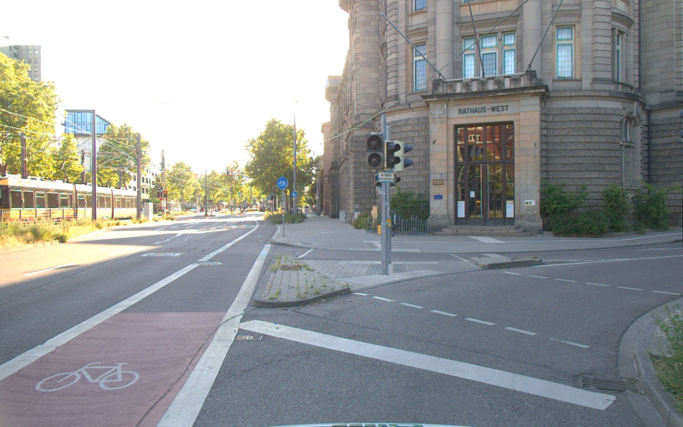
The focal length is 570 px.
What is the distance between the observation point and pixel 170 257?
17775mm

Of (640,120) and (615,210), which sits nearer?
(615,210)

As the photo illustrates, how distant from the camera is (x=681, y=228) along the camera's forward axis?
30.9 meters

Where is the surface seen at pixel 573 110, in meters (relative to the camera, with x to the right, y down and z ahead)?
(11.50, -4.82, 29.20)

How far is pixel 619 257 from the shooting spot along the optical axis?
17.0m

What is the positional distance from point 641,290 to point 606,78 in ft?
71.7

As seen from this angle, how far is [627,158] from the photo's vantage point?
30798mm

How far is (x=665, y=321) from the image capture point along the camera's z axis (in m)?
5.63

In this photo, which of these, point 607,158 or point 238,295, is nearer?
point 238,295

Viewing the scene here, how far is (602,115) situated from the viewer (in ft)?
96.3

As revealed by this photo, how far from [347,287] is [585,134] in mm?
22953

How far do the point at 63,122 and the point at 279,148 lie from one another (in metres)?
27.5

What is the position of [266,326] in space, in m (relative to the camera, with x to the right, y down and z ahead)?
(-1.05, 1.44, 7.44)

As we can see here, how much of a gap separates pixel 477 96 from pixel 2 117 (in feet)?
210

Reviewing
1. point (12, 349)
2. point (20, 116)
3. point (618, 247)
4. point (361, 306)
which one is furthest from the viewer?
point (20, 116)

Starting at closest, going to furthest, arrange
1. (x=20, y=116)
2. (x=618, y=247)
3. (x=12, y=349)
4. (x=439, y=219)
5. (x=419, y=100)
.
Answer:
(x=12, y=349) < (x=618, y=247) < (x=439, y=219) < (x=419, y=100) < (x=20, y=116)

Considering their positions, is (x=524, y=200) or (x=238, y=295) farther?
(x=524, y=200)

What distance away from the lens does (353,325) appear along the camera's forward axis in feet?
24.7

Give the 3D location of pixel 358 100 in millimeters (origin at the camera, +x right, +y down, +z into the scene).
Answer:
(768, -7319, 40345)

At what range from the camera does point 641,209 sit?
30484 mm

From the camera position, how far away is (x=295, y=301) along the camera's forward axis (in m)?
8.95

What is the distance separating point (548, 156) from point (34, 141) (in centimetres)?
4545

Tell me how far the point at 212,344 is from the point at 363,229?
27532 mm
